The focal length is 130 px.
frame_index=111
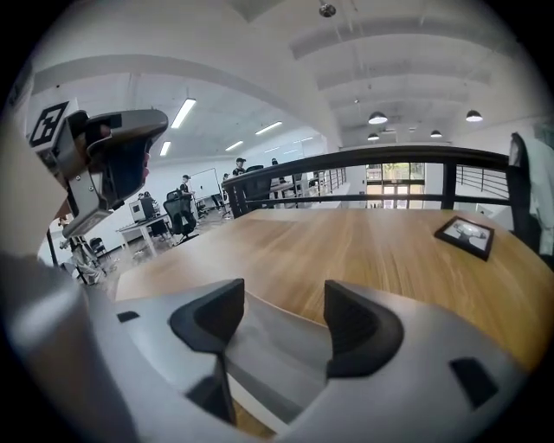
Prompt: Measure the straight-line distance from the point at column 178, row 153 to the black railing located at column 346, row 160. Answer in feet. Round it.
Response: 23 feet

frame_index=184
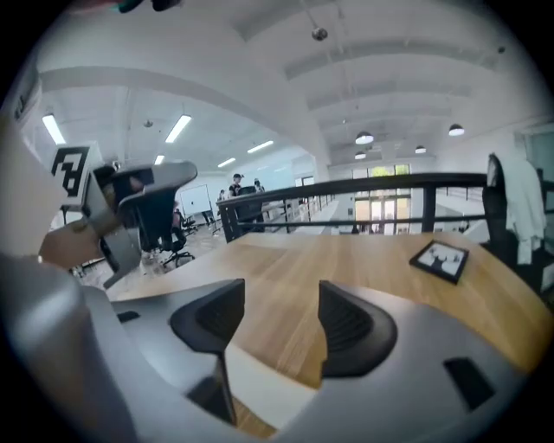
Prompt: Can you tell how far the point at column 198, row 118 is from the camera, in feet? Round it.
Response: 10 feet

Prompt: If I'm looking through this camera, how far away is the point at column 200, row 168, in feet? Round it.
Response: 19 feet

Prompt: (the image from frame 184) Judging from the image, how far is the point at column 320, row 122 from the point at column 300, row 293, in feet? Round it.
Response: 19 feet

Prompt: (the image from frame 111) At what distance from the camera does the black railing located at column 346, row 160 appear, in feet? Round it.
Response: 2 feet

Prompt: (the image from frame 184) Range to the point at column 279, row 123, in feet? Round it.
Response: 7 feet

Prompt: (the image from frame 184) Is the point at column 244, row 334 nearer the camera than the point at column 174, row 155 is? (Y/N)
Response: Y

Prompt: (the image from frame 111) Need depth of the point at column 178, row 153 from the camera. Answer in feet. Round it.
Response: 15 feet

